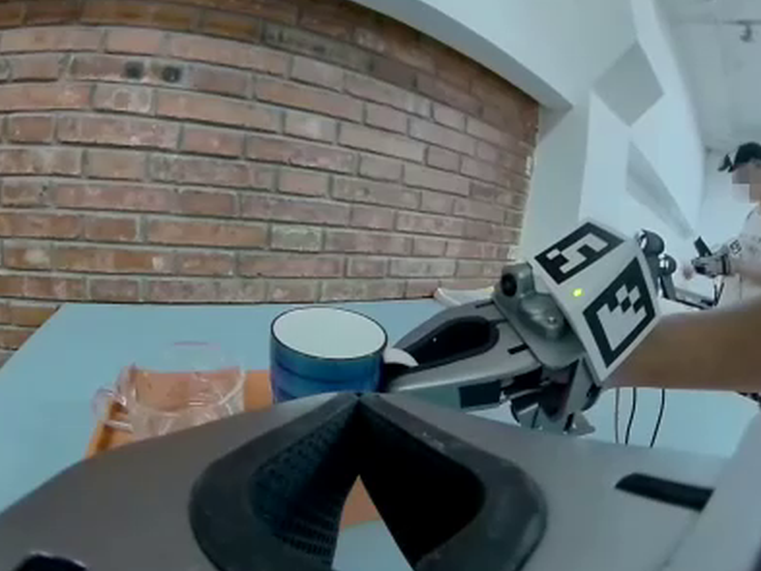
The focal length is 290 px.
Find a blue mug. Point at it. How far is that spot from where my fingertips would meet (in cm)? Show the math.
Where the fingertips would meet: at (370, 388), depth: about 11.0 cm
Blue mug: at (326, 349), depth: about 16.2 cm
Forward = object depth - fingertip depth = 16.2 - 11.0 = 5.2 cm
Right of the fingertips: about -2.2 cm
Down from the fingertips: about 0.1 cm
Total distance = sqrt(forward^2 + right^2 + down^2) = sqrt(5.2^2 + (-2.2)^2 + 0.1^2) = 5.6 cm
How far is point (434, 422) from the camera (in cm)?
8.2
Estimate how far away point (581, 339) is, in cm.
14.3
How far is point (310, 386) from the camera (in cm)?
15.9
